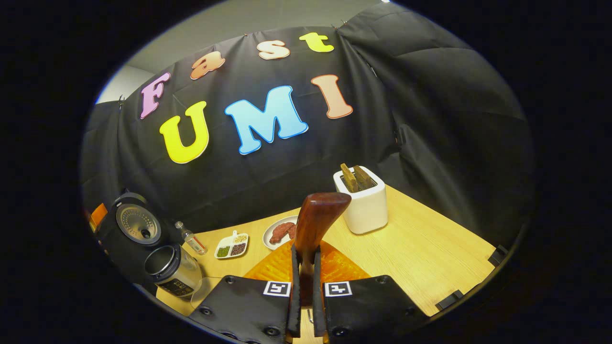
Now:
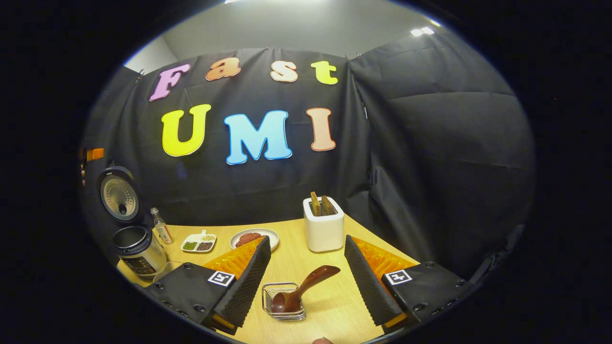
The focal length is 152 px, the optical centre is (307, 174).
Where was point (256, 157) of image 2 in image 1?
[270, 140]
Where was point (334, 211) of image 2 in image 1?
[373, 182]
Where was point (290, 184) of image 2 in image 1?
[314, 160]
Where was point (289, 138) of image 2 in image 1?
[301, 112]
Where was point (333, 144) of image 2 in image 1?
[349, 109]
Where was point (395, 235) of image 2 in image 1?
[434, 196]
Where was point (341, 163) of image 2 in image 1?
[363, 127]
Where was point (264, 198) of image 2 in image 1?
[290, 181]
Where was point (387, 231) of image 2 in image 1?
[424, 193]
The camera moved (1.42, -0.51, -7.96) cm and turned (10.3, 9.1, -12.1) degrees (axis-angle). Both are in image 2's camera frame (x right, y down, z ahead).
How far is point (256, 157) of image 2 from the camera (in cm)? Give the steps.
Match in image 1: (270, 140)
Lens distortion: too large to triangulate
Estimated depth ≈ 81.3 cm
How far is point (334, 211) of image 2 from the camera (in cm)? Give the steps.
Match in image 1: (373, 182)
Lens distortion: small
Corrected for the turn = (373, 182) rotated by (-10.3, -9.1, 12.1) degrees = (342, 220)
Parallax in y = 220 − 211 = 9 px, too small to triangulate
Estimated depth ≈ 48.2 cm
